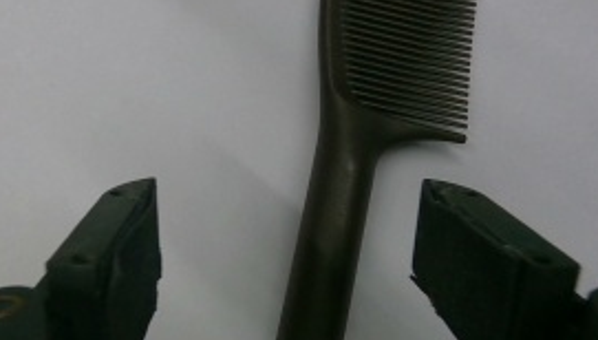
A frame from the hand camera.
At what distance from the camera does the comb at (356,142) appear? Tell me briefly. About 14.5 centimetres from the camera.
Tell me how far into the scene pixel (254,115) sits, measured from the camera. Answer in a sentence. Its depth is about 15.7 centimetres.
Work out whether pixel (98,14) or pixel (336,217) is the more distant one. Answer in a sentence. Pixel (98,14) lies farther out.
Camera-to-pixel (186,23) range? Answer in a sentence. Pixel (186,23) sits about 16.1 centimetres away.
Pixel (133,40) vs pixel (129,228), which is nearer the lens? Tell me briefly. Should be pixel (129,228).
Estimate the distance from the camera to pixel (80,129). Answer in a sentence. Its depth is about 15.2 centimetres.
